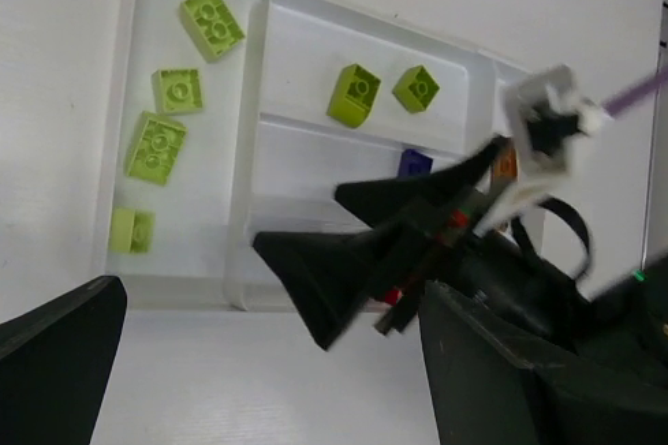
Should the hand be moved left or right to match up with the white tray near (130, 77)? Answer: left
What distance separates the white tray near (130, 77) from the camera? In cm, please. Round it. Digits only. Answer: 40
